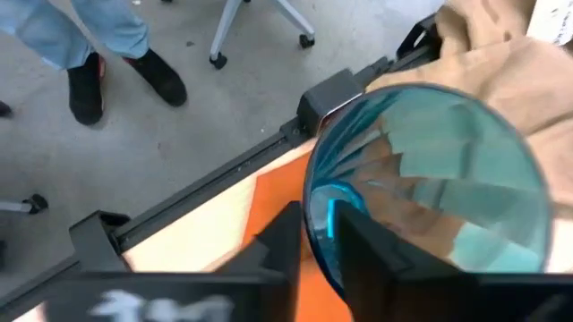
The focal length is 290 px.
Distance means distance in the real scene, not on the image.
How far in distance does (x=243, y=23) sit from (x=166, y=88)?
452mm

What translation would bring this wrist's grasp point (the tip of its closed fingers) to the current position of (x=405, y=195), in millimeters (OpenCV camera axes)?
(47, -2, 34)

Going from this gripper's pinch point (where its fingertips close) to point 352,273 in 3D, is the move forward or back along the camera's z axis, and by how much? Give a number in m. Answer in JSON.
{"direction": "back", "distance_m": 0.029}

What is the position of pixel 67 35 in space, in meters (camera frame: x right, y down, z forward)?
(-0.673, -0.390, 0.881)

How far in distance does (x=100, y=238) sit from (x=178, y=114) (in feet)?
3.202

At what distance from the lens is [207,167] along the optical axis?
1.089m

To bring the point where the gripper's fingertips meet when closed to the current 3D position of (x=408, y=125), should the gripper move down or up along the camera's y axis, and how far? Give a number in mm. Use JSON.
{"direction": "up", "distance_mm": 35}

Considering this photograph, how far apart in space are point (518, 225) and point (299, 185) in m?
0.168

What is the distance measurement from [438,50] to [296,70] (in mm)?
962

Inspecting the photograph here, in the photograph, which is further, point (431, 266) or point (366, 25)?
point (366, 25)

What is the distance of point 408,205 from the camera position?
14.1 cm

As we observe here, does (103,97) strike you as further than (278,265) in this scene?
Yes

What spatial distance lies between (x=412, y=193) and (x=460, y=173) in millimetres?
25

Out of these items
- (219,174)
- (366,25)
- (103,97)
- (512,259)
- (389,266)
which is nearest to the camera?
(389,266)

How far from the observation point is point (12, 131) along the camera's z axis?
3.524 feet

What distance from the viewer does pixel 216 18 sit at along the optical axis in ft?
4.111

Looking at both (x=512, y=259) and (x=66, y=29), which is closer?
(x=512, y=259)

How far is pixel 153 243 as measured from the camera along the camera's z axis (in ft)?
0.808

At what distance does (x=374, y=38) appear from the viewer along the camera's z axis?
1.282 m

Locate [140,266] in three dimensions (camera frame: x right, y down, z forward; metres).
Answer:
(-0.123, 0.087, 0.241)

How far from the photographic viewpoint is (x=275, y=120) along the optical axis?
1.156 m

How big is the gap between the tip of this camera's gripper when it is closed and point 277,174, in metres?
0.155

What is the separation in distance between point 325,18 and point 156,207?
1273 millimetres

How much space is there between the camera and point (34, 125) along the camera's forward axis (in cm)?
108.5

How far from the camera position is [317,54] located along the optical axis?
1.243m

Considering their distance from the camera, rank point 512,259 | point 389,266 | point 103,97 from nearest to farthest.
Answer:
point 389,266 → point 512,259 → point 103,97

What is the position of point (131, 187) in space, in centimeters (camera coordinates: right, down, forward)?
(-57.0, 9.1, 105.5)
